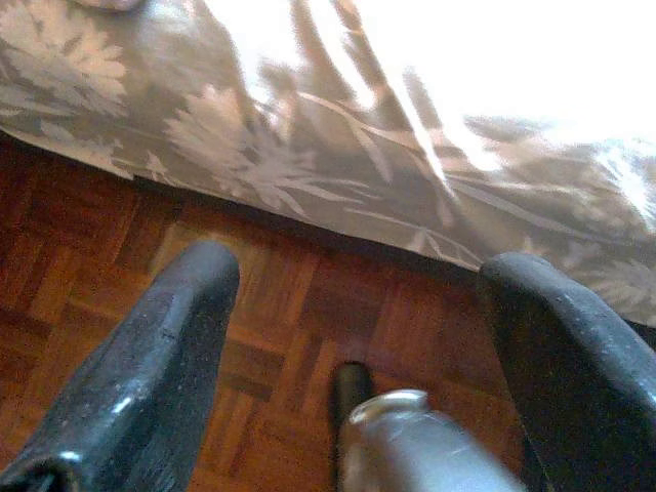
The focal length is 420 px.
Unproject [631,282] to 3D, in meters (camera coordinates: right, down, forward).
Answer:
(0.270, 0.033, 0.367)

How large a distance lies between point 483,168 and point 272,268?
0.465m

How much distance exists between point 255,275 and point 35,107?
0.385m

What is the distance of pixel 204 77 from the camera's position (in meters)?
0.314

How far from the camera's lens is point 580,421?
0.065m

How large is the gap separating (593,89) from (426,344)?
1.572ft

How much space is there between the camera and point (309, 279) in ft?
2.285

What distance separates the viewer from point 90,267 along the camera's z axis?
2.392 ft

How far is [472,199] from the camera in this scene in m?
0.321

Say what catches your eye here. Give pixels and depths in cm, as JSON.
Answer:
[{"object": "wooden floor", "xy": [92, 277], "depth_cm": 72.6}]

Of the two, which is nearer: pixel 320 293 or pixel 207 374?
pixel 207 374

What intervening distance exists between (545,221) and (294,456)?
54.2 cm

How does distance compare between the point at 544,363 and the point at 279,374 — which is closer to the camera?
the point at 544,363

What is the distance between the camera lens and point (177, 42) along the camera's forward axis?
306mm

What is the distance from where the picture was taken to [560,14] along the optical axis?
0.283 meters

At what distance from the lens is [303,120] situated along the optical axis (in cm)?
31.3

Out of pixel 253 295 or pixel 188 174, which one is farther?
pixel 253 295

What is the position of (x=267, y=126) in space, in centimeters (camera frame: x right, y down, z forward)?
(-5.0, -9.4, 32.6)
